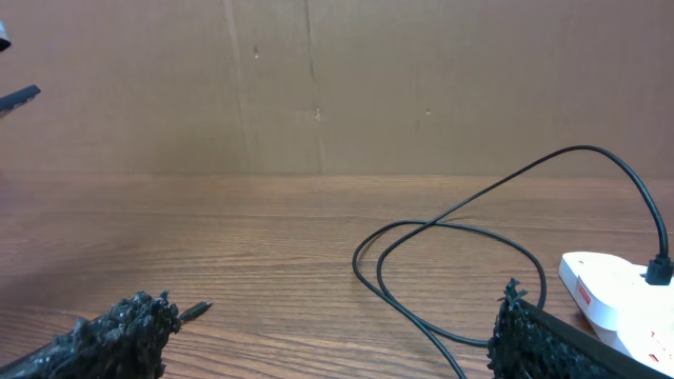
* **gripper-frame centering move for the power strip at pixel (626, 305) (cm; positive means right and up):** (21.9, -11.5)
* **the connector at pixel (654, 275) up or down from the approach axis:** down
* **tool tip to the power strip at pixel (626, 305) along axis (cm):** 12.5
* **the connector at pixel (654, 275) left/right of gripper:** right
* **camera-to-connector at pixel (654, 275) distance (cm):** 25.7
